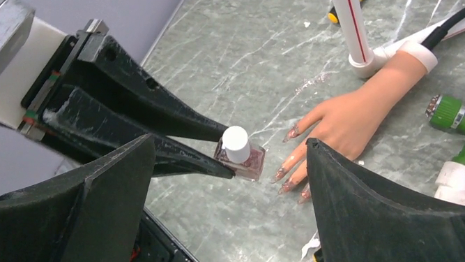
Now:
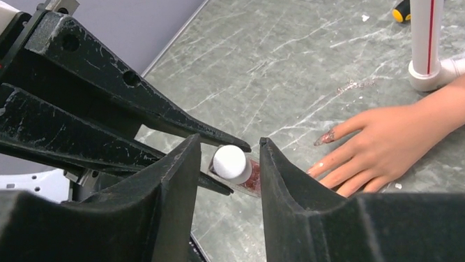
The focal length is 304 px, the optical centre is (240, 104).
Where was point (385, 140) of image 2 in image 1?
[341, 124]
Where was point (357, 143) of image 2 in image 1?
[319, 132]
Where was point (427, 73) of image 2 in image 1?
[364, 61]
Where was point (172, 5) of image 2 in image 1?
[131, 40]
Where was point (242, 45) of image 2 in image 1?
[203, 66]
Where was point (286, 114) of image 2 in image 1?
[254, 120]
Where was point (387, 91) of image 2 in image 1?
[336, 84]
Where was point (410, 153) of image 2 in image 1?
[363, 131]
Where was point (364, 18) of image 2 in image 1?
[306, 24]
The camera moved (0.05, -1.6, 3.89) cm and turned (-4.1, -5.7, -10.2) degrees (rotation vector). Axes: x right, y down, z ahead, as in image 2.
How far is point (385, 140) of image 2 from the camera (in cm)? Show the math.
Same point in image 1: (341, 124)
Lens distortion: small
With the camera's turn undone = (341, 124) rotated by (4.1, 5.7, 10.2) degrees = (372, 124)
Shift in y = 124 - 140 = -16 px
Pixels from centre = 124 - 104 = 20 px
Depth = (focal length × move down - pixels from centre × move ahead) / shift = (304 × (-1.6) - 20 × 3.89) / (-16) = (-486.4 - 77.8) / (-16) = -564.2 / (-16) = 35.3 cm
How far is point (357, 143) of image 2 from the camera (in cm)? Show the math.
Same point in image 1: (319, 132)
Lens distortion: small
With the camera's turn undone = (319, 132) rotated by (4.1, 5.7, 10.2) degrees = (347, 127)
Shift in y = 127 - 143 = -16 px
Pixels from centre = 127 - 104 = 23 px
Depth = (focal length × move down - pixels from centre × move ahead) / shift = (304 × (-1.6) - 23 × 3.89) / (-16) = (-486.4 - 89.47) / (-16) = -575.87 / (-16) = 36.0 cm
